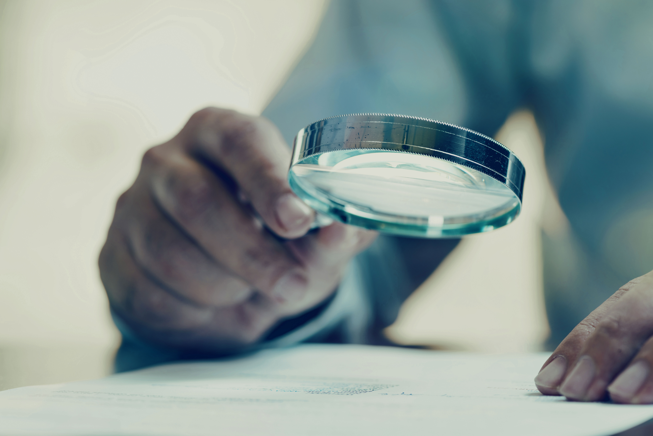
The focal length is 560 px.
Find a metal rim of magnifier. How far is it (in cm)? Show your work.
Pixel: (408, 143)
Edges: (294, 145), (524, 174)
Apparent size = sqrt((524 - 294)^2 + (174 - 145)^2) = 232 px
Physical size: about 7.3 cm
Depth = focal length * physical size / apparent size = 560 * 7.3 / 232 = 17.6 cm
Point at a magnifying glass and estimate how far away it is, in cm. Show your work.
Pixel: (405, 174)
Edges: (292, 159), (521, 190)
Apparent size = sqrt((521 - 292)^2 + (190 - 159)^2) = 231 px
Physical size: about 8.3 cm
Depth = focal length * physical size / apparent size = 560 * 8.3 / 231 = 20.1 cm
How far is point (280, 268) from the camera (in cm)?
24.9
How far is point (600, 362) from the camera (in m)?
0.166
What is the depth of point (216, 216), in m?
0.260
